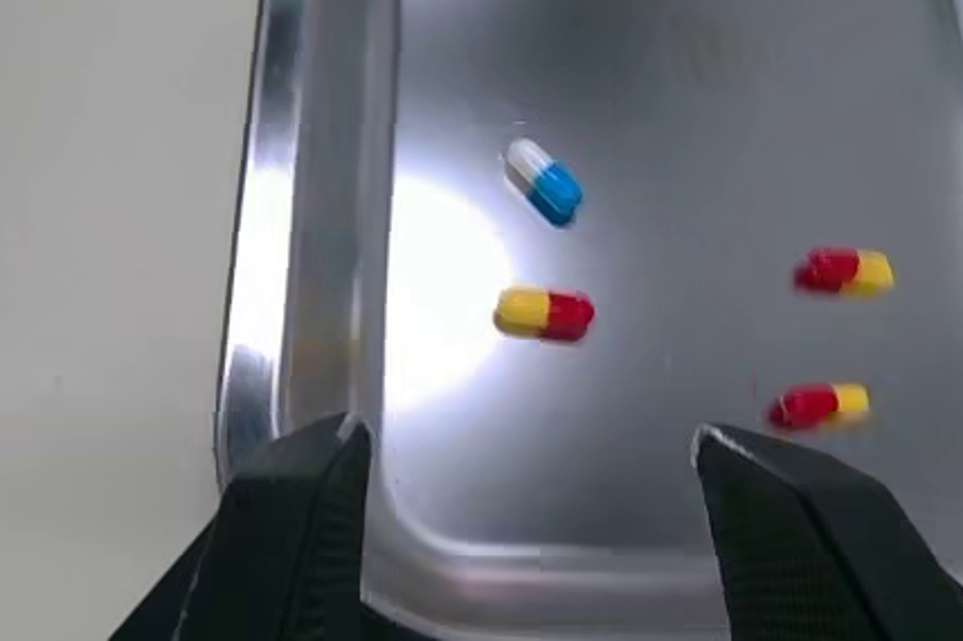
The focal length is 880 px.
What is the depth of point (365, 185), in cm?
19.2
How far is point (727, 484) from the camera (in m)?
0.094
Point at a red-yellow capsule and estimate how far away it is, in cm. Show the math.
Location: (824, 403)
Edges: (771, 412), (867, 399)
Span in pixels = sqrt((867 - 771)^2 + (412 - 399)^2) = 97 px
Actual span ≈ 2.2 cm
Distance from the camera = focal length * actual span / span in pixels = 880 * 2.2 / 97 = 20.0 cm
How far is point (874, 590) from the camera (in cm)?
6.5
